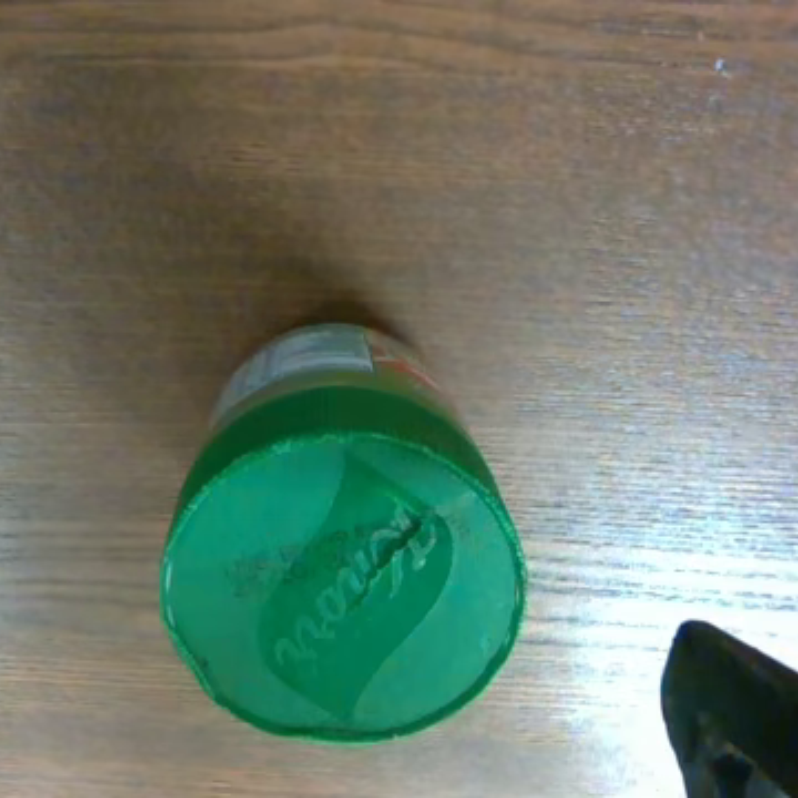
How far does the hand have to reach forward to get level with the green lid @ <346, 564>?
0.029 metres.

